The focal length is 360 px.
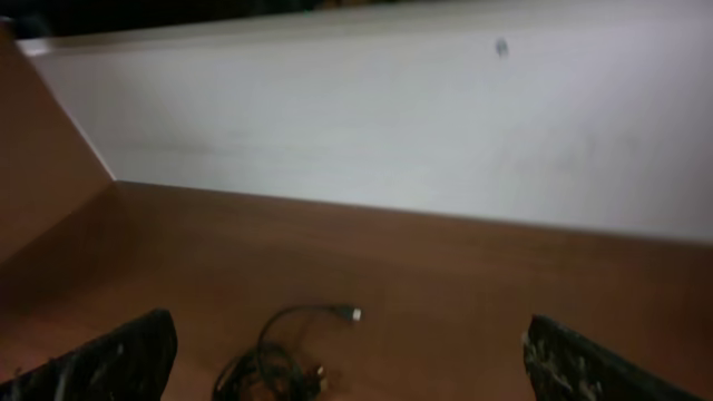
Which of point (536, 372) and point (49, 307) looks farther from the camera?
point (49, 307)

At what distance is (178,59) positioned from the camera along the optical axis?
735mm

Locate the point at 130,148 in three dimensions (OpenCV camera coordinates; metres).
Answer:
(-0.598, -0.136, 0.965)

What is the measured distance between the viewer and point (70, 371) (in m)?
0.062

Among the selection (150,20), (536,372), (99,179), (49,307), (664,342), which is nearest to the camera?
(536,372)

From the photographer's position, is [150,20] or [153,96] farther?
[153,96]

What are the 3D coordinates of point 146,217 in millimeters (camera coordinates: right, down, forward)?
(-516, 46, 897)

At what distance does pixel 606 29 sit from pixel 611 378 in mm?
571

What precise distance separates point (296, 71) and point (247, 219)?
1.169ft

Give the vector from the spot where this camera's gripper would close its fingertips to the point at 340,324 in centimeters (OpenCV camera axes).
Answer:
(-2.1, 16.7, 48.7)

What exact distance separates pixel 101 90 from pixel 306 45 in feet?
1.890

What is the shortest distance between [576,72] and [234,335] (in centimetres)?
66.5

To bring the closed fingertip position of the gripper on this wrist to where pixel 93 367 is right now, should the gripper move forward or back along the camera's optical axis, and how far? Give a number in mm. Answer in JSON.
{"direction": "back", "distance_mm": 30}

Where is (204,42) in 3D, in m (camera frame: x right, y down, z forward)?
(-0.286, -0.301, 0.691)

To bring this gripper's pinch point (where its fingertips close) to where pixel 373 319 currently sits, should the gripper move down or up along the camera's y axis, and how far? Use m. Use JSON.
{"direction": "down", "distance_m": 0.159}

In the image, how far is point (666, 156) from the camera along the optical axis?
1.813 ft

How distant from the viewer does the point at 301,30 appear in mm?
618

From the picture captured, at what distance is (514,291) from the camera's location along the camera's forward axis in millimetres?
588

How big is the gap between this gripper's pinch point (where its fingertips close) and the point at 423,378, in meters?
0.464

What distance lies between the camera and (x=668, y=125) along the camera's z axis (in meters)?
0.526

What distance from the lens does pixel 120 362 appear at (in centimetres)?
7.2

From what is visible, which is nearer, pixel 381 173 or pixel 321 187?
pixel 381 173

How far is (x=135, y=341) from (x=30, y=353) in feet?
2.549

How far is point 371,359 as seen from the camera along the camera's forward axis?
0.528 meters

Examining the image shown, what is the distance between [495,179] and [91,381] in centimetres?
68.9

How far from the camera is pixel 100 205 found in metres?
0.975

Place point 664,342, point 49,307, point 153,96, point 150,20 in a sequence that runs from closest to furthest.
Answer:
point 664,342
point 49,307
point 150,20
point 153,96
